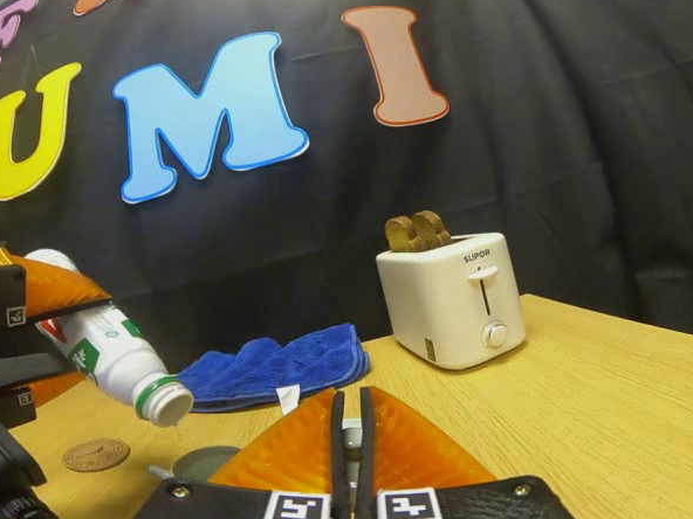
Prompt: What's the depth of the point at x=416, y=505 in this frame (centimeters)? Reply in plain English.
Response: From the viewpoint of this photo, the point at x=416, y=505 is 6.4 cm away.

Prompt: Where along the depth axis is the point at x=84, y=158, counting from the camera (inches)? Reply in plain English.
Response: The point at x=84, y=158 lies at roughly 23.8 in from the camera.

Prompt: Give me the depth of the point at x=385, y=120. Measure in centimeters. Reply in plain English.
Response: From the viewpoint of this photo, the point at x=385, y=120 is 67.4 cm away.

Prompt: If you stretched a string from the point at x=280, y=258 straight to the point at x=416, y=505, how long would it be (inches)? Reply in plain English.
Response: The distance from the point at x=280, y=258 to the point at x=416, y=505 is 23.9 in.

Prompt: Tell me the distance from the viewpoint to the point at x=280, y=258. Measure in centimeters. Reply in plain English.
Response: In this image, the depth of the point at x=280, y=258 is roughly 65.3 cm.

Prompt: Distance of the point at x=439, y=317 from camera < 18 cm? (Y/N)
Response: N.

